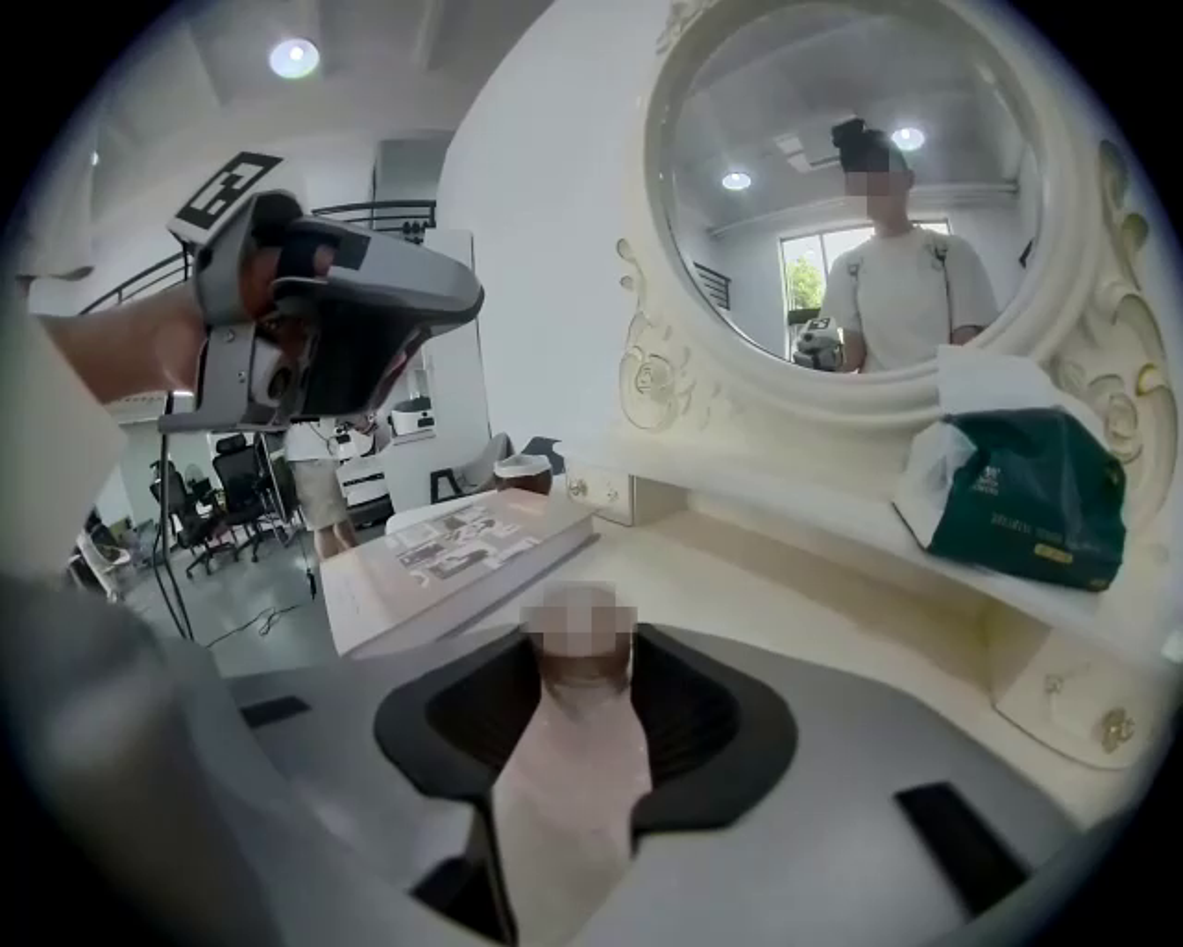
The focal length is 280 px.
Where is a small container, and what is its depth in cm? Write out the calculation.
Position in the image: (524, 472)
Edge pixels: (494, 475), (551, 475)
Span in pixels = 551 - 494 = 57 px
True span ≈ 9.2 cm
Distance from the camera = focal length * true span / span in pixels = 280 * 9.2 / 57 = 45.2 cm
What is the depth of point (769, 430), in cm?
27.6
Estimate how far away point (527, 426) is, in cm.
98.8
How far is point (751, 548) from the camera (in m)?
0.282
